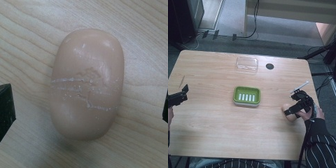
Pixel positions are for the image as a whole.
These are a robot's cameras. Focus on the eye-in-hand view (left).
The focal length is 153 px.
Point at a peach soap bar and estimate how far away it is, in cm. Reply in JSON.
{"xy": [87, 84], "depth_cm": 11.5}
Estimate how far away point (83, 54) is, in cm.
11.4
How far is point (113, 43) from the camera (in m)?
0.12
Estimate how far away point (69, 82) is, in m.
0.12
